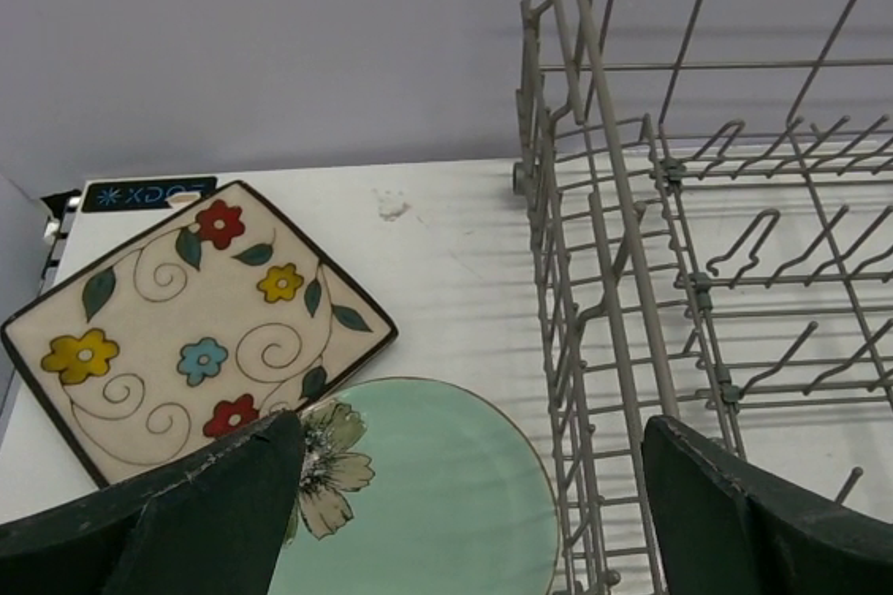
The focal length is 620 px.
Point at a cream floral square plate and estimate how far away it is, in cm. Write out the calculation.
Position in the image: (187, 320)
Edges: (58, 427), (323, 254)
Size in pixels = sqrt((323 - 58)^2 + (427 - 254)^2) = 316 px
Physical size: about 21.4 cm
Depth = focal length * physical size / size in pixels = 620 * 21.4 / 316 = 42.0 cm
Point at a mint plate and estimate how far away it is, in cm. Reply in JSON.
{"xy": [409, 541], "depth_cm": 38.3}
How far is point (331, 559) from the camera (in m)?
0.378
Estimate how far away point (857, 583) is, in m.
0.061
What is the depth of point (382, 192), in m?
0.526
